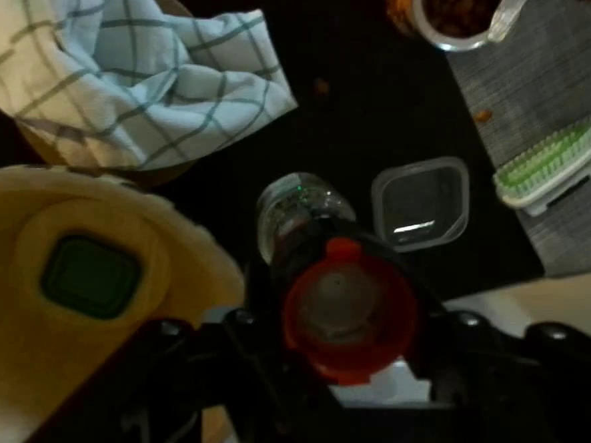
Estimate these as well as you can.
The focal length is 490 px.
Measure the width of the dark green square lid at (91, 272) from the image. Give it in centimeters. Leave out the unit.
8.9

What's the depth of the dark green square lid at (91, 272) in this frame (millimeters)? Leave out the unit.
491

